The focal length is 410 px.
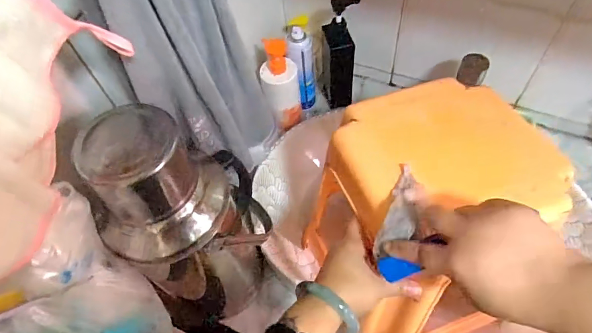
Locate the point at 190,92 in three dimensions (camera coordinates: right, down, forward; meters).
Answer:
(-0.113, -0.079, 0.443)

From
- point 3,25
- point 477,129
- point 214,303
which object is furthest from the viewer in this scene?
point 214,303

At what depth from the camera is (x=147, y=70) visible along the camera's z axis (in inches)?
15.54

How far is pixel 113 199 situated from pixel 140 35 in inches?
6.03

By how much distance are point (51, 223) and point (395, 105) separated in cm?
40.4

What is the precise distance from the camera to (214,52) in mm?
453

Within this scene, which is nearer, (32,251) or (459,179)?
(32,251)

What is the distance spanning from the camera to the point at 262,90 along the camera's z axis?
0.778 meters

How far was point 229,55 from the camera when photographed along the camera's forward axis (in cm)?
47.7

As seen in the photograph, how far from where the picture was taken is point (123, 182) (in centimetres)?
39.3

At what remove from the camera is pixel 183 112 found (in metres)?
0.464

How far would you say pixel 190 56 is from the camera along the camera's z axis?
16.20 inches

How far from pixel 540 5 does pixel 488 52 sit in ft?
0.426

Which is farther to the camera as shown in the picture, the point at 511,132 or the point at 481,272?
the point at 511,132

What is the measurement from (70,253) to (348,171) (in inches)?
11.52

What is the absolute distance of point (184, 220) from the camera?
0.455 meters

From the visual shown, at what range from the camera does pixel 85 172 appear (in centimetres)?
37.0

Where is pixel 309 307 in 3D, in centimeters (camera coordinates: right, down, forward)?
(1.3, 13.4, 39.0)

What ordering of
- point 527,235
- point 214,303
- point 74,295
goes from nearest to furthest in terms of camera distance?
point 527,235 < point 74,295 < point 214,303

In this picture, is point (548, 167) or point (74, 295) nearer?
point (74, 295)

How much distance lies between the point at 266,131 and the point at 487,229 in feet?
1.700

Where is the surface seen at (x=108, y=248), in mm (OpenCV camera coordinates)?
(-201, 88, 441)

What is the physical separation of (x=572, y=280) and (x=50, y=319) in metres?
0.396
